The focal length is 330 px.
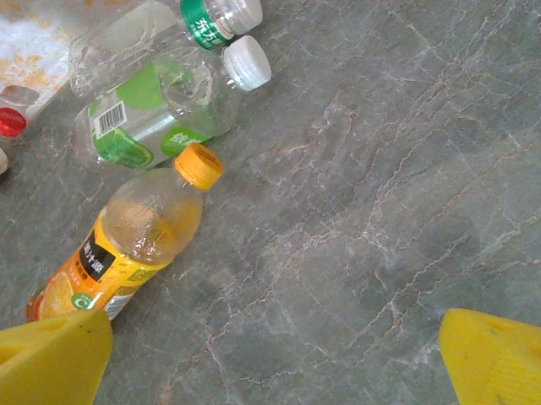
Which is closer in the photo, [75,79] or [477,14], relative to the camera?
[477,14]

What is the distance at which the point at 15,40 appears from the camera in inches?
12.59

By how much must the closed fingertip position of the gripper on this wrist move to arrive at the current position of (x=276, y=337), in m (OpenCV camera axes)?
(0.002, 0.059, 0.132)

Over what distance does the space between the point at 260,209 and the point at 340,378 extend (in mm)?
122

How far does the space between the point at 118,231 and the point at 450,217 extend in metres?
0.207

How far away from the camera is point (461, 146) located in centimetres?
18.7

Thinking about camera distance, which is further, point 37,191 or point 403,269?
point 37,191

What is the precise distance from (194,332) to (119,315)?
87 mm

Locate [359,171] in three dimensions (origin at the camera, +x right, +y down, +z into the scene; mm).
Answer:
(55, -18, 212)

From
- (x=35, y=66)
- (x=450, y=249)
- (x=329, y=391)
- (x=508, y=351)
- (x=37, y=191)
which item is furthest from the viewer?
(x=37, y=191)

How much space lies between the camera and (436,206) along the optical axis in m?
0.189

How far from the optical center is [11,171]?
1.344ft

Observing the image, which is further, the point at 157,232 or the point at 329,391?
the point at 157,232

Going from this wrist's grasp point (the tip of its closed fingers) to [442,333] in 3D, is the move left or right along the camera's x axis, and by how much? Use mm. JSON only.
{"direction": "right", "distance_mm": 47}

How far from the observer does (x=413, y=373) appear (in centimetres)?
18.5

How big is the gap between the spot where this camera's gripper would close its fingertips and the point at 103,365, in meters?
0.049

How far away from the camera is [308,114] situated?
0.763 feet

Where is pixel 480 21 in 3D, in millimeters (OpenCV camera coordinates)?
(119, -103, 189)

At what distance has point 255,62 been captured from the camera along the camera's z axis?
20.9cm

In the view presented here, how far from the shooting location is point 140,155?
0.832 ft

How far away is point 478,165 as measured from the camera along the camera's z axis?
0.596ft

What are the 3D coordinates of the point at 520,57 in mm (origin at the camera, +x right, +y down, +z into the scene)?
(134, -77, 178)

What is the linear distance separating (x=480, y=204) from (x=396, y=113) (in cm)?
7.2

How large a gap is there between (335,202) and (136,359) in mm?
218

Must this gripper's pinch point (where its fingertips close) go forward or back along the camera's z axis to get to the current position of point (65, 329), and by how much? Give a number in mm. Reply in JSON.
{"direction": "back", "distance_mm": 18}

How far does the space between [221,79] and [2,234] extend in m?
0.375

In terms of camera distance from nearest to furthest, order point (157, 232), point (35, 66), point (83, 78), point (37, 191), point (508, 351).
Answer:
point (508, 351) < point (157, 232) < point (83, 78) < point (35, 66) < point (37, 191)
